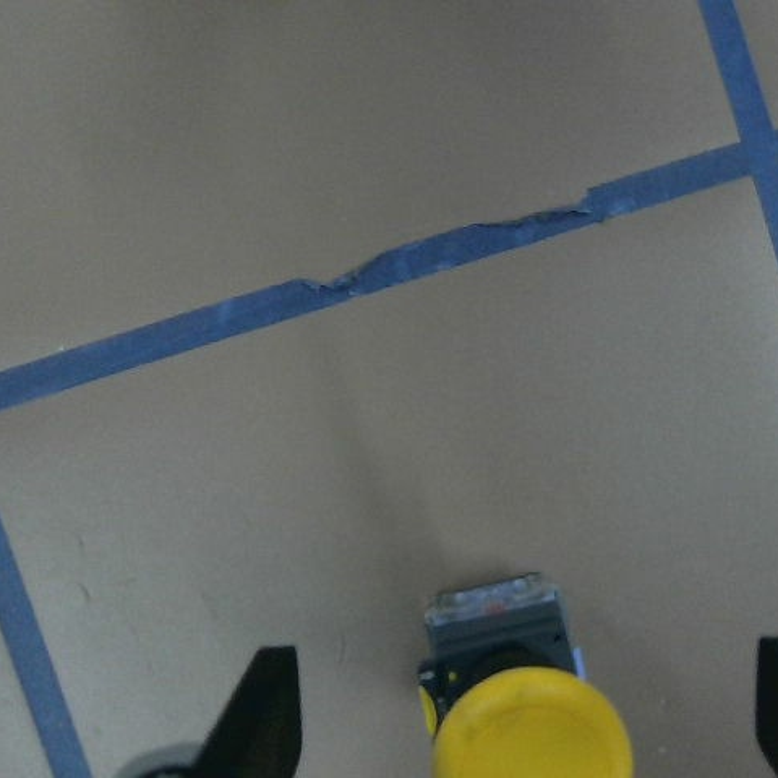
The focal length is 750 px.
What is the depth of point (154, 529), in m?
0.210
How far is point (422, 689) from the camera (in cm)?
20.5
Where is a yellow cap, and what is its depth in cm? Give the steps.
Pixel: (530, 722)
Endpoints: (443, 722), (621, 722)
Size in the image = 621 - 443 = 178 px
Real size ≈ 3.9 cm
Depth = focal length * real size / size in the image = 750 * 3.9 / 178 = 16.4 cm
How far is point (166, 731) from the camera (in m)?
0.213
